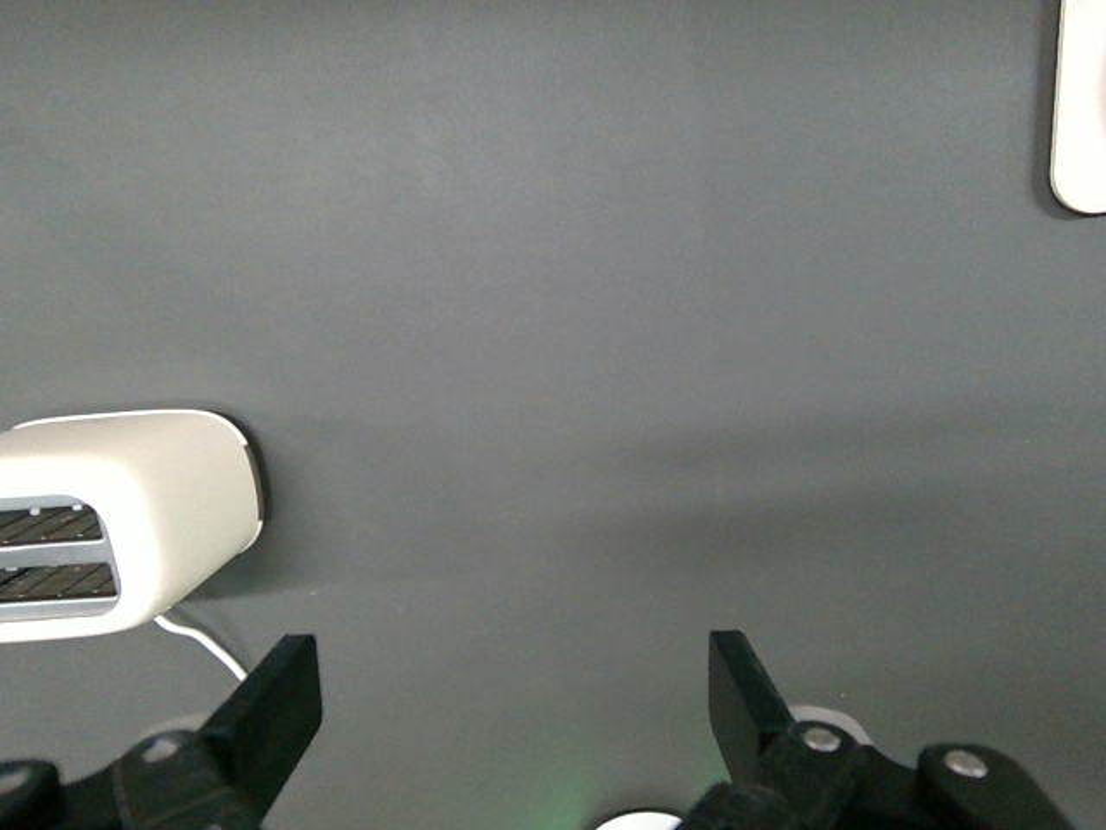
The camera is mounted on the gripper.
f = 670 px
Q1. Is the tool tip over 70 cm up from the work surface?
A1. No.

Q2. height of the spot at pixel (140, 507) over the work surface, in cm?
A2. 15.3

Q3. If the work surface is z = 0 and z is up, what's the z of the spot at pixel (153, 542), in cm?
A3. 15.4

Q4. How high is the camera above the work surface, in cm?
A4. 56.5

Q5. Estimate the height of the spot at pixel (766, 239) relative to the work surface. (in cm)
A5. 0.0

